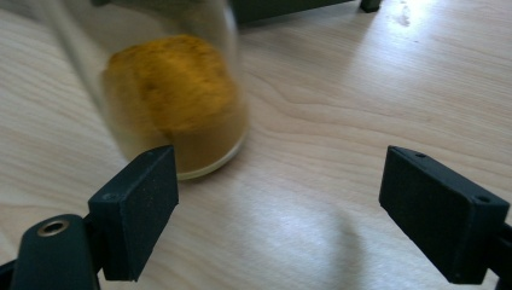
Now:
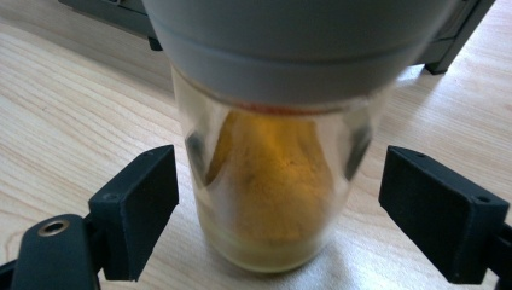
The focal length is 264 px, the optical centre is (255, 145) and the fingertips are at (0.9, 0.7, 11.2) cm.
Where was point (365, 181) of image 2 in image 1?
[285, 105]
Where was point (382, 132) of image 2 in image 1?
[311, 65]
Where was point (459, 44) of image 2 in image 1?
out of view
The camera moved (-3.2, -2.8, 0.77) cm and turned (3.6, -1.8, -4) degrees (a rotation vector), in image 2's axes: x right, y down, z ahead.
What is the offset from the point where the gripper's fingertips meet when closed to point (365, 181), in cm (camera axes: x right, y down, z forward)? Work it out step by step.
Match in image 1: (285, 105)
Lens distortion: small
With the camera's turn undone = (285, 105) rotated by (-3.6, 1.8, 4) degrees = (295, 124)
Parallax in x = 295 - 365 = -70 px
Pixels from centre = 295 - 255 = 40 px
Depth = (focal length * move right - pixels from centre * move ahead) / parallax = (264 * (-3.2) - 40 * 0.77) / (-70) = (-844.8 - 30.8) / (-70) = -875.6 / (-70) = 12.5 cm
Right of the camera = (x - centre x) * depth / focal length = (365 - 255) * 12.5 / 264 = 5.2 cm
Down from the camera = (y - centre y) * depth / focal length = (181 - 145) * 12.5 / 264 = 1.7 cm
Offset = (right, down, depth) - fingertips = (5.2, 1.7, 12.5) - (0.9, 0.7, 11.2) = (4.3, 1.0, 1.3) cm
Between the fingers? maybe
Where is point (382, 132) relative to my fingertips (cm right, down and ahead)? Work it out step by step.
Match in image 1: (311, 65)
Lens distortion: small
With the camera's turn undone = (311, 65) rotated by (-3.6, 1.8, 4) degrees = (324, 87)
Parallax in x = 324 - 382 = -58 px
Pixels from centre = 324 - 255 = 69 px
Depth = (focal length * move right - pixels from centre * move ahead) / parallax = (264 * (-3.2) - 69 * 0.77) / (-58) = (-844.8 - 53.13) / (-58) = -897.93 / (-58) = 15.5 cm
Right of the camera = (x - centre x) * depth / focal length = (382 - 255) * 15.5 / 264 = 7.5 cm
Down from the camera = (y - centre y) * depth / focal length = (132 - 145) * 15.5 / 264 = -0.8 cm
Offset = (right, down, depth) - fingertips = (7.5, -0.8, 15.5) - (0.9, 0.7, 11.2) = (6.6, -1.5, 4.3) cm
Between the fingers? no
